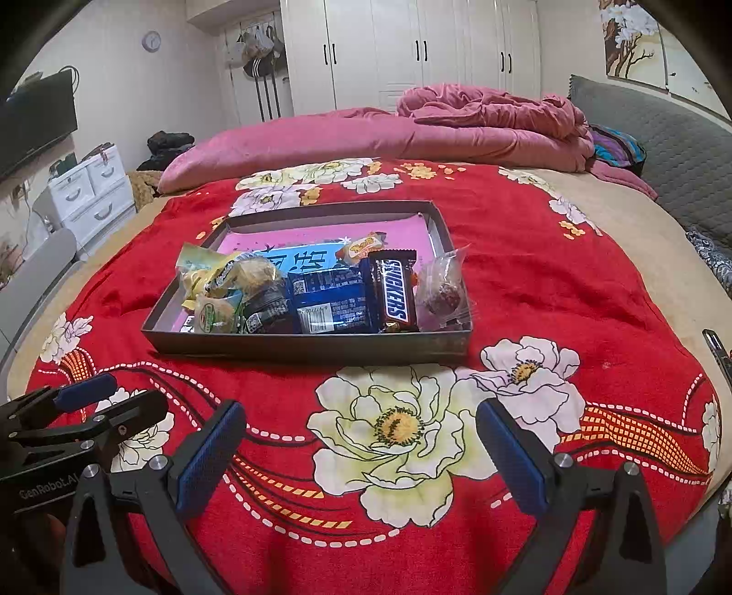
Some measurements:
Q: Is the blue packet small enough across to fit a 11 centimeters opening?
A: Yes.
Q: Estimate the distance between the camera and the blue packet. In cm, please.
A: 20.9
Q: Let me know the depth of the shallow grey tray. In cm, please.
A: 19.9
